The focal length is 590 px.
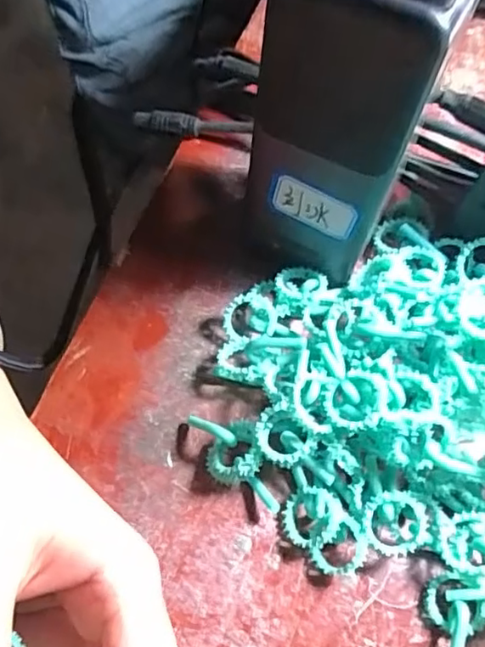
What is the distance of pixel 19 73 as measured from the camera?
1.473 m

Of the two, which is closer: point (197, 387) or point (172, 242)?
point (197, 387)

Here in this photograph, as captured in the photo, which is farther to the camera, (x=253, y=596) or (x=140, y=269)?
(x=140, y=269)

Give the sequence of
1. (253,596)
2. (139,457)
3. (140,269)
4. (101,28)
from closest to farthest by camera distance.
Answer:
(253,596)
(139,457)
(140,269)
(101,28)

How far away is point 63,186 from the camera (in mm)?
1341

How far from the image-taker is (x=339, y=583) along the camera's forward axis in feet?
0.720

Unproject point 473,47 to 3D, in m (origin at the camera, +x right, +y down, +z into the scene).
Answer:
(0.132, -0.157, 0.378)

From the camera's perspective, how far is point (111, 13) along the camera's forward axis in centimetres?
59.4

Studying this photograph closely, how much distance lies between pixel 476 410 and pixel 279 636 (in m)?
0.110

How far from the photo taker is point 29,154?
1.383 metres

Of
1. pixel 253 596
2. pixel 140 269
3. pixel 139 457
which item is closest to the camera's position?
pixel 253 596

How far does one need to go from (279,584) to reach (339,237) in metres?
0.141

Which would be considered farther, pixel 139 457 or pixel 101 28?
pixel 101 28

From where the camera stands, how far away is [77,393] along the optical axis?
0.249 meters

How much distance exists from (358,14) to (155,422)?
0.159 m

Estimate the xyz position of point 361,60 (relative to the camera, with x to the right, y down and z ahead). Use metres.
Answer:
(0.035, -0.078, 0.195)

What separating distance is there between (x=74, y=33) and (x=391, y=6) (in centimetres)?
53.0

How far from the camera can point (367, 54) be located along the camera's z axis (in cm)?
19.2

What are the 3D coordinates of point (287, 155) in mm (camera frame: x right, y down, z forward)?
(16, -60, 230)

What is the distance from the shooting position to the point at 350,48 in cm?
19.4

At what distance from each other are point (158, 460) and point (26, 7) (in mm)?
1606

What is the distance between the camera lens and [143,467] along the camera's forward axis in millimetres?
236

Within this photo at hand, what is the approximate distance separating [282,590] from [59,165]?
1.301 m
